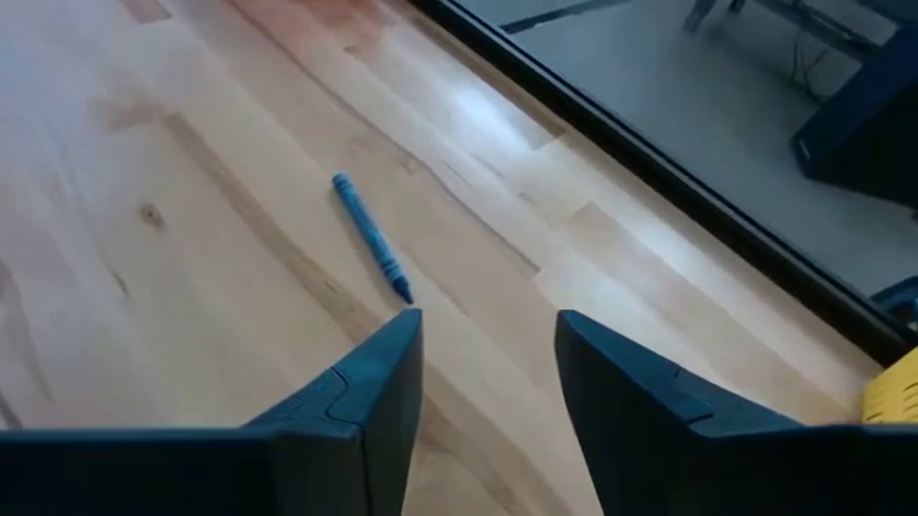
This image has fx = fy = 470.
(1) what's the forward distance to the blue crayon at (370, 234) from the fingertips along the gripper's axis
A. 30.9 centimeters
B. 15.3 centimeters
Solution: B
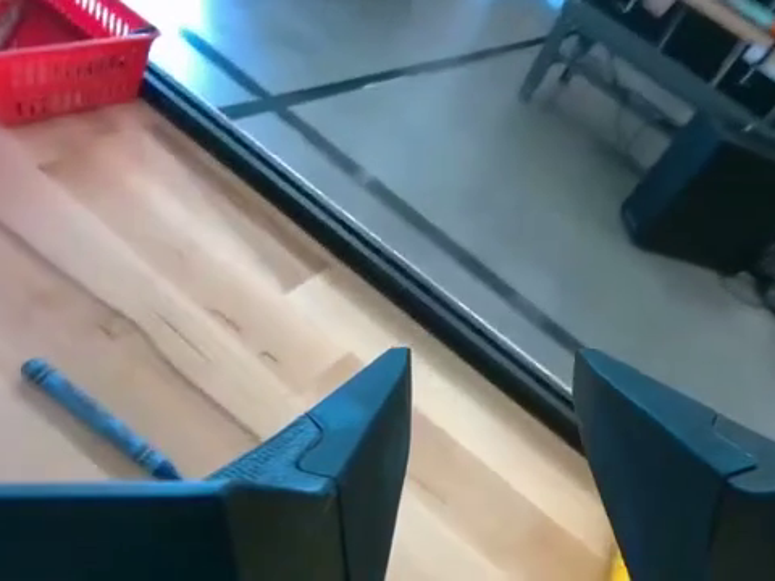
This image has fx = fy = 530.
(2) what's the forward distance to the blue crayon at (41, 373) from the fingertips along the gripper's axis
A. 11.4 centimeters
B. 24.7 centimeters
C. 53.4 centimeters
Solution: A
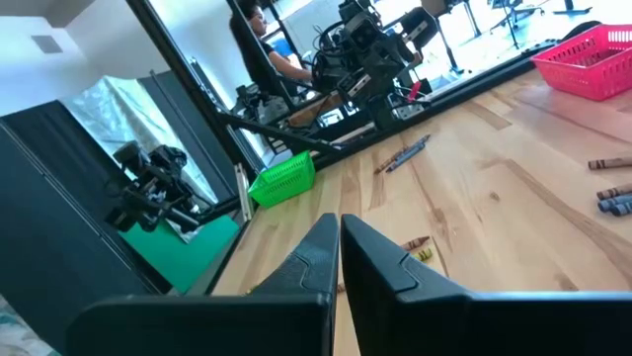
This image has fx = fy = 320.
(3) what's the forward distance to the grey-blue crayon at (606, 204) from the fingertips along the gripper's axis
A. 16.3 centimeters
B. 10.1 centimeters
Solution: A
